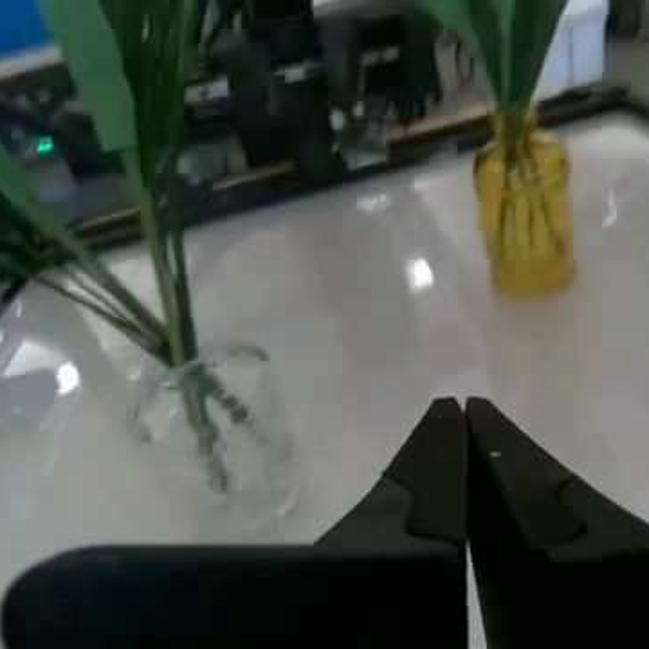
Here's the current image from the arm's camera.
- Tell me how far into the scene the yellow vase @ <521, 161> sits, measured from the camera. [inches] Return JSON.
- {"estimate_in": 14.9}
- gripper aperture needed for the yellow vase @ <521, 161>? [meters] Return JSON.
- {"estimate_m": 0.060}
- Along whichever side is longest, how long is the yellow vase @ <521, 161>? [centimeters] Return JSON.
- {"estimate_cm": 12.5}
